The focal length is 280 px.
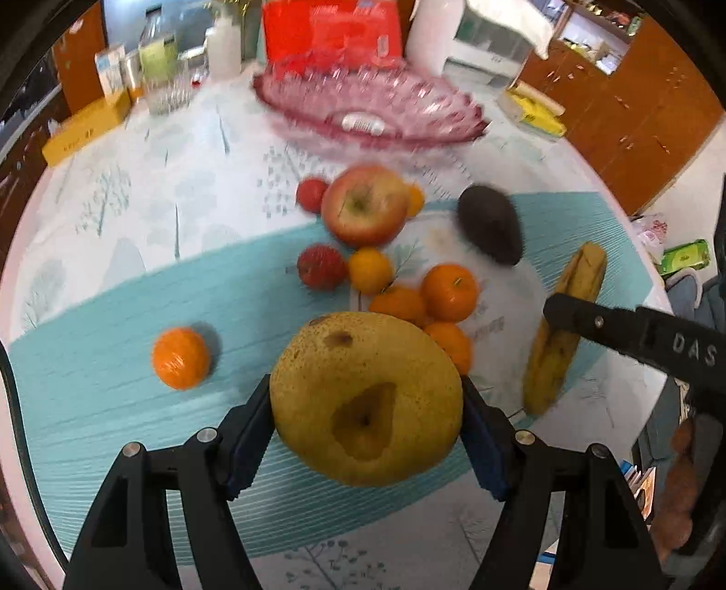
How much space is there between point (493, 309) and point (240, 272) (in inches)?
8.26

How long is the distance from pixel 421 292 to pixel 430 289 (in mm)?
12

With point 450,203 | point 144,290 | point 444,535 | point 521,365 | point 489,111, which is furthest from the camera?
point 489,111

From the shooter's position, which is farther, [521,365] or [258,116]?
[258,116]

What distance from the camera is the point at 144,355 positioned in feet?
0.518

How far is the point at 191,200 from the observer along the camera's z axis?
22.4 cm

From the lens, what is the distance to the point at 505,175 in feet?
1.086

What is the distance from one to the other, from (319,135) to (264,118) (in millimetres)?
87

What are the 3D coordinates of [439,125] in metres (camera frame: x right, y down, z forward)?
(0.097, -0.216, 0.304)

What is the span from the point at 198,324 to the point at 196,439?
13.4 cm

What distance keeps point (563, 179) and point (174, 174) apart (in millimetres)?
587

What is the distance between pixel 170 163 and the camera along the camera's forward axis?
243mm

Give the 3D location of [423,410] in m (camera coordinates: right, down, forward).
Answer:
(0.018, 0.035, 0.079)

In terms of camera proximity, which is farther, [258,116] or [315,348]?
[258,116]

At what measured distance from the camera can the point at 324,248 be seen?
18.7cm

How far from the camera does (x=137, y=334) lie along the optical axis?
163 mm

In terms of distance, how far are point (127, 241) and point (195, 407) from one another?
172mm

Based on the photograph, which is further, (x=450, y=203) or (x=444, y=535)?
(x=450, y=203)

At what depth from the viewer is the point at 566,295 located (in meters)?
0.121

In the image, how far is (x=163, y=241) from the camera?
20.1 cm

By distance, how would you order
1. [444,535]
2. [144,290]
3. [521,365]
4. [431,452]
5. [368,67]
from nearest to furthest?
1. [431,452]
2. [444,535]
3. [144,290]
4. [521,365]
5. [368,67]

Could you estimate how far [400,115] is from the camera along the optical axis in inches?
13.25

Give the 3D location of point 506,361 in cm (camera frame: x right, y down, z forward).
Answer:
(11.8, 5.3, 20.7)
